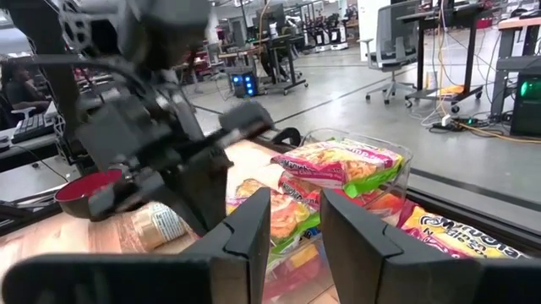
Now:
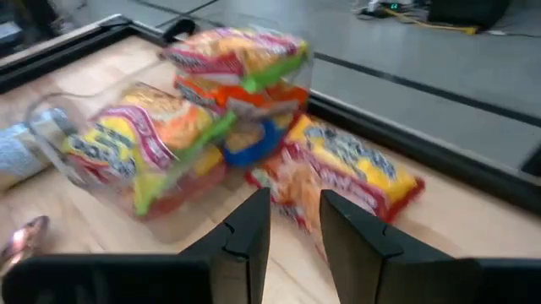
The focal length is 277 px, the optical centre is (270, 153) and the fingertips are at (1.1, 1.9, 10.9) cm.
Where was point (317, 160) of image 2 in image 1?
[442, 244]
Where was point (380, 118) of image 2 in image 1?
[500, 217]
